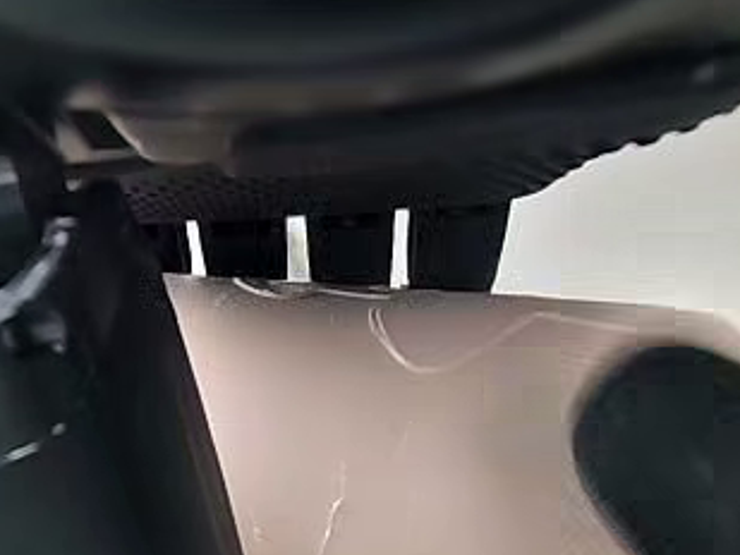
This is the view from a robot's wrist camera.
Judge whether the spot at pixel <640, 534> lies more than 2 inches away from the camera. Yes
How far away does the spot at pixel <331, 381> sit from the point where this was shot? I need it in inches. Depth: 4.1 inches.
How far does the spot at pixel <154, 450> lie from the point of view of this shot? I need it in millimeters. I'd say 60 millimeters.
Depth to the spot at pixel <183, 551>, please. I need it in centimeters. Roughly 6.1 centimeters from the viewpoint.
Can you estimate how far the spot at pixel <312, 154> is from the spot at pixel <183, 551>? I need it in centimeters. ~3.9 centimeters
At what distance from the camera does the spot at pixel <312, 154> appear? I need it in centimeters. It's about 7.2 centimeters away.
